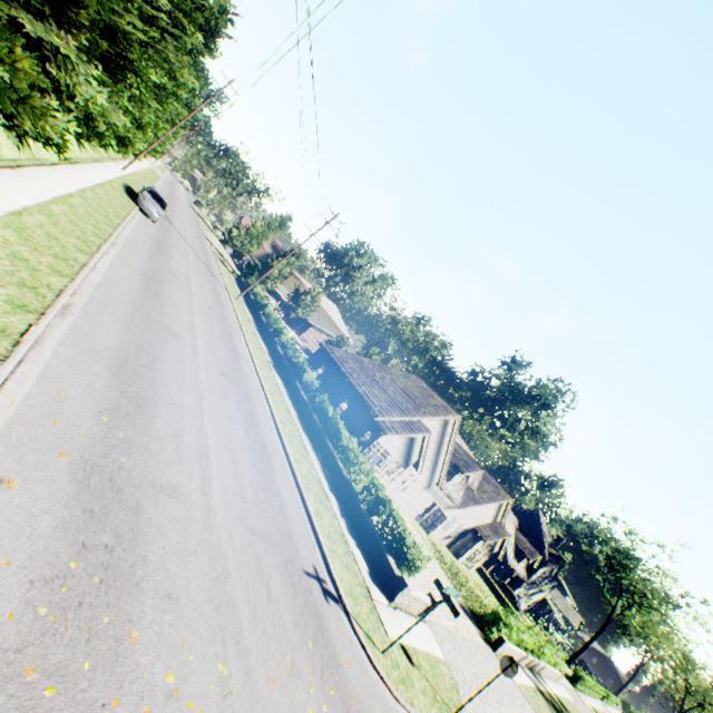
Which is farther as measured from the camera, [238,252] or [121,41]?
[238,252]

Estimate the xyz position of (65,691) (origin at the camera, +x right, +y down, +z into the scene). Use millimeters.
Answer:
(-2930, 3367, 3586)

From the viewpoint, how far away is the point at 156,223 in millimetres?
26109

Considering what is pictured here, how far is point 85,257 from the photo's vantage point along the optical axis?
11.1 metres

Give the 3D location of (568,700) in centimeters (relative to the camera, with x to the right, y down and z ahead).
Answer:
(1772, 2870, 2977)

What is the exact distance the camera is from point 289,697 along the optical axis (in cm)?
586

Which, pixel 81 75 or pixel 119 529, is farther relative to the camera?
pixel 81 75

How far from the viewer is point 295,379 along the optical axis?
23.7 metres

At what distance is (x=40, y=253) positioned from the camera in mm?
9039

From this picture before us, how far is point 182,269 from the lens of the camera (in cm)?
2238

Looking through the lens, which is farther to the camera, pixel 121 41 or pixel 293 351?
pixel 293 351

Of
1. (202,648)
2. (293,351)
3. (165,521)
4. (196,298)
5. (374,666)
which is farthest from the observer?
(293,351)

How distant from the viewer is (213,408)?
11477mm

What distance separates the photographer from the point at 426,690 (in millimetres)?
9859

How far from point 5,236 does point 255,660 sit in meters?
10.4

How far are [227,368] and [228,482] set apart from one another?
7.67 m

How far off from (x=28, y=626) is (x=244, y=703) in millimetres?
3166

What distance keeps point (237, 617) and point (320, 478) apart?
367 inches

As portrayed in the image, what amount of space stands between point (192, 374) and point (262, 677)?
8.69 meters

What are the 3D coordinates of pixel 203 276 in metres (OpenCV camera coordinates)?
(-11.46, -5.96, 26.67)

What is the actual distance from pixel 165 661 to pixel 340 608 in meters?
5.73

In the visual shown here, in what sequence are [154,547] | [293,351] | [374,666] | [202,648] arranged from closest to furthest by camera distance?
[202,648], [154,547], [374,666], [293,351]

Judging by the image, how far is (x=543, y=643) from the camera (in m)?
26.2
